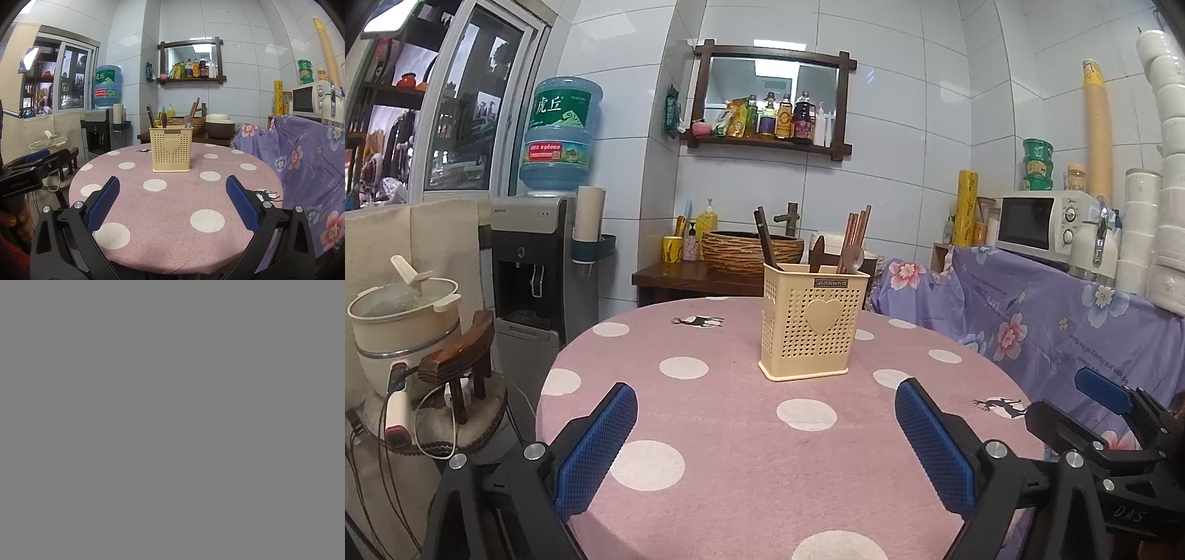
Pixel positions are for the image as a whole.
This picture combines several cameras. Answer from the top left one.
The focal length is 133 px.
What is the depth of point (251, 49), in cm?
104.9
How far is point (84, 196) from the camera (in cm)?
27.4
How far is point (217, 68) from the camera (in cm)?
122.6
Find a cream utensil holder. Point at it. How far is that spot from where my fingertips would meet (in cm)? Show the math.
Where the fingertips would meet: pixel (174, 175), depth ≈ 12.9 cm
Cream utensil holder: pixel (172, 149), depth ≈ 43.4 cm
Forward = object depth - fingertip depth = 43.4 - 12.9 = 30.5 cm
Right of the fingertips ≈ -0.3 cm
Down from the fingertips ≈ -0.4 cm
Distance = √(forward² + right² + down²) = √(30.5² + (-0.3)² + (-0.4)²) = 30.5 cm
